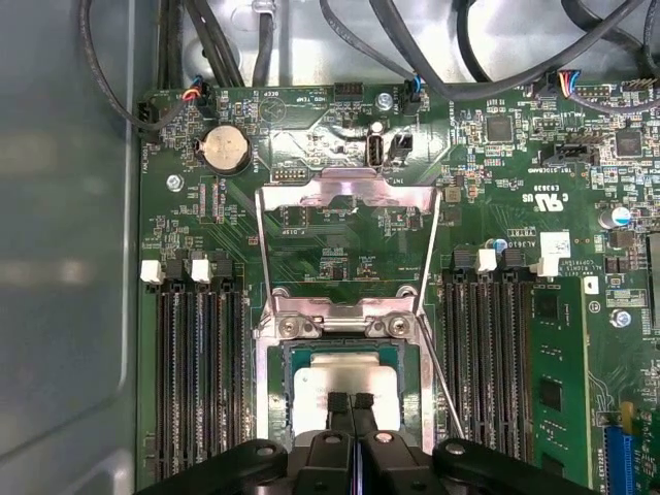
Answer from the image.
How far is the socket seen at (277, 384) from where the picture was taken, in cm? 17.5 cm
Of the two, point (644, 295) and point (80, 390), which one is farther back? point (644, 295)
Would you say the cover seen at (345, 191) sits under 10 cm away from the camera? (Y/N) N
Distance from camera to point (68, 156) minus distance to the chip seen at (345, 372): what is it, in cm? -2.7 cm
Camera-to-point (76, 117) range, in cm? 14.3 cm
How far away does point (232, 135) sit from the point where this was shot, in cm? 17.9 cm
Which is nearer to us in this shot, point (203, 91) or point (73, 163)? point (73, 163)
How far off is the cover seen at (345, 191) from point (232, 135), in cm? 5.5 cm
